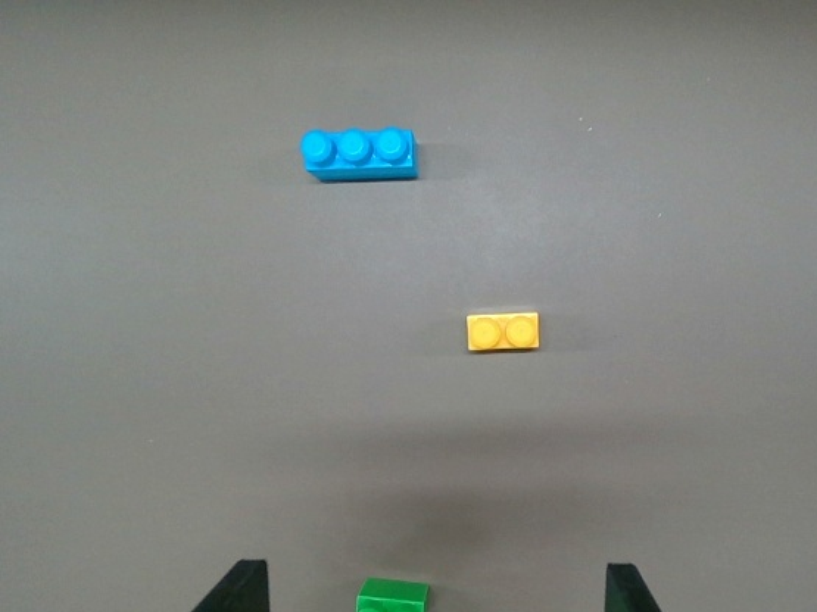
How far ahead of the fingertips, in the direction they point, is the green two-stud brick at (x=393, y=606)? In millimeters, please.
Around 345 millimeters to go.
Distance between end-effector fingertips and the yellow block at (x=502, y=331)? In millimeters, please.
I estimate 352 millimeters.
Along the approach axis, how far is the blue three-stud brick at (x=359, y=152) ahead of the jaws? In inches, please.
13.2 inches more.
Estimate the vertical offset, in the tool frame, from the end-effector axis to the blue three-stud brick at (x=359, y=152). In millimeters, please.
The up/down move of the end effector in its own frame that lines it up with the blue three-stud brick at (x=359, y=152) is 209 millimeters up.
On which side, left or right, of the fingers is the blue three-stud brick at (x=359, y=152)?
Left, judging by the image.
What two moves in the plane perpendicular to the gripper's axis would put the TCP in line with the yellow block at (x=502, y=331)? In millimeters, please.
In gripper coordinates, pointing the fingers straight at the yellow block at (x=502, y=331) calls for a shift of 34 millimeters to the right and 57 millimeters up.
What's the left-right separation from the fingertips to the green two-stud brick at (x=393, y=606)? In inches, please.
For the green two-stud brick at (x=393, y=606): 2.6 inches to the left.
